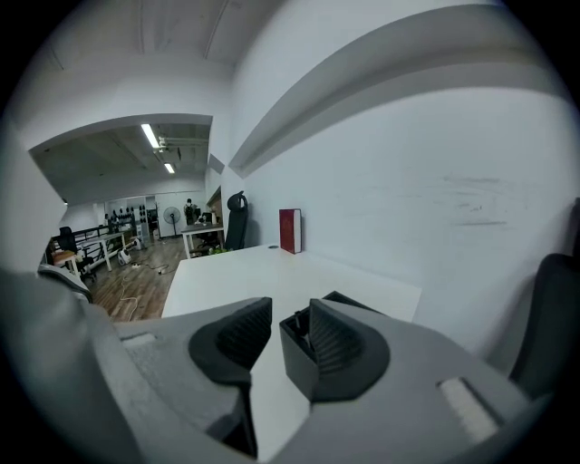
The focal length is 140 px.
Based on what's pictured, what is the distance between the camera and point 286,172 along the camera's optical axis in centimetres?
75.5

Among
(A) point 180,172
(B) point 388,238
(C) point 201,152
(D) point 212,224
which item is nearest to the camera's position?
(B) point 388,238

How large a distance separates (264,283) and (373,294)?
0.32 m

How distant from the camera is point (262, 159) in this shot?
986 mm

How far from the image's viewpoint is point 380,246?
1.312 ft

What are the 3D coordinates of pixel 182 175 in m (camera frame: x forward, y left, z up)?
(4.096, 4.078, 2.102)

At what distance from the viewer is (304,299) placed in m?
0.32

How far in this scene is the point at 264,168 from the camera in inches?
38.16

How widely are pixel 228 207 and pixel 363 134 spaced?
1.21 m

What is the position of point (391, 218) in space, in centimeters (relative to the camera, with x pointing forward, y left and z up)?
(36.0, -30.3, 3.9)

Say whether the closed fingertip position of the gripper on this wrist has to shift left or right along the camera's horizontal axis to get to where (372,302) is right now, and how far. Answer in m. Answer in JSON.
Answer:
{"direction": "right", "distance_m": 0.199}

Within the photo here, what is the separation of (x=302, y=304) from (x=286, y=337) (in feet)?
0.70

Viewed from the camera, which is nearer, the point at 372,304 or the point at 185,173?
the point at 372,304

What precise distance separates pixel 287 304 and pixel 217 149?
1573 mm

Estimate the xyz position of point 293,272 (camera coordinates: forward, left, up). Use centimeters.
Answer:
(47.5, -0.4, -14.5)

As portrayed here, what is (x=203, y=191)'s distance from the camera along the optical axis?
181.20 inches

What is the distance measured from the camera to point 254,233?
1.28 metres

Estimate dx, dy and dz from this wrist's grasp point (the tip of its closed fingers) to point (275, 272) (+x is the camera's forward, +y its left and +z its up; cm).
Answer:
(37.7, 5.4, -9.5)

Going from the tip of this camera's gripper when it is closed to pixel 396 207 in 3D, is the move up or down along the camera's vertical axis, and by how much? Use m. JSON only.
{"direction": "up", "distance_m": 0.126}

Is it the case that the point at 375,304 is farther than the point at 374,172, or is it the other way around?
the point at 374,172

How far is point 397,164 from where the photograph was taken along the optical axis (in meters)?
0.32

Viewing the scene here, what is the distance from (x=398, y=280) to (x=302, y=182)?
1.894 feet

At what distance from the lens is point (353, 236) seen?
0.48 meters

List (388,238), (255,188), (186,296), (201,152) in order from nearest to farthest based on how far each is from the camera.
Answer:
1. (186,296)
2. (388,238)
3. (255,188)
4. (201,152)

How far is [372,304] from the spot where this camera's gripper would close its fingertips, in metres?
0.28

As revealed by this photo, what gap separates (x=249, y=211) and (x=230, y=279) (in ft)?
3.19

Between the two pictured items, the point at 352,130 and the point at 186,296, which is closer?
the point at 186,296
